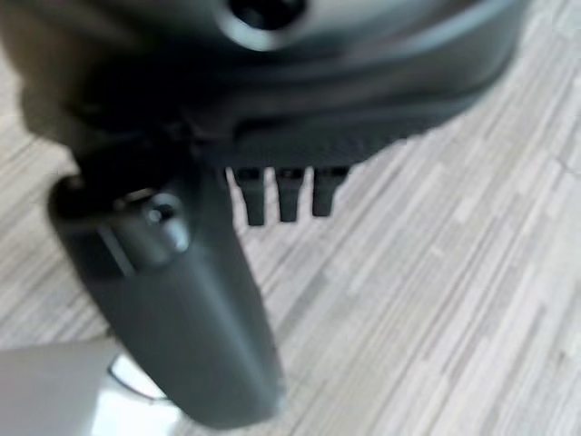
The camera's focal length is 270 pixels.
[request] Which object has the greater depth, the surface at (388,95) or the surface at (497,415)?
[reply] the surface at (497,415)
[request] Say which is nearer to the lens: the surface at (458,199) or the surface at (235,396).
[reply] the surface at (235,396)
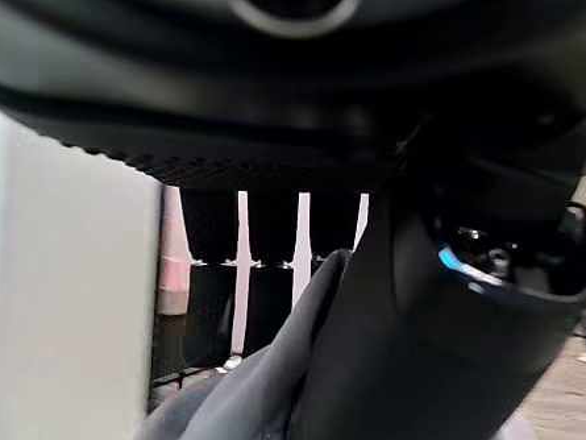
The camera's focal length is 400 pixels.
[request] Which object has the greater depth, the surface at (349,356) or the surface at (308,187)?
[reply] the surface at (308,187)
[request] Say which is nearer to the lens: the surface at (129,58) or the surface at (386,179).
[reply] the surface at (129,58)
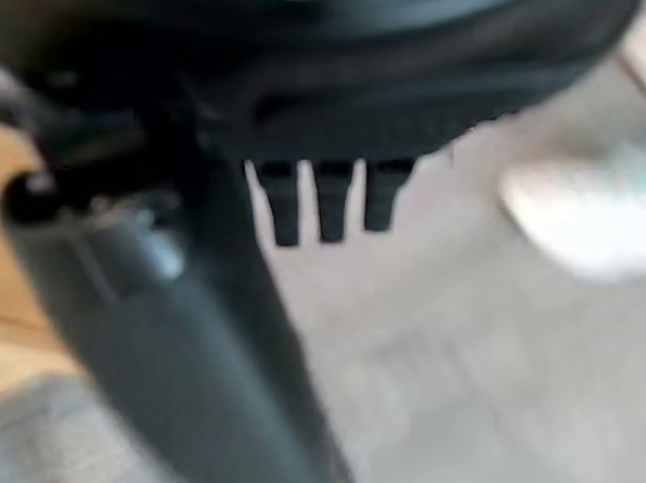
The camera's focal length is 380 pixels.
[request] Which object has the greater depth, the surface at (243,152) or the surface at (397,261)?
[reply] the surface at (397,261)
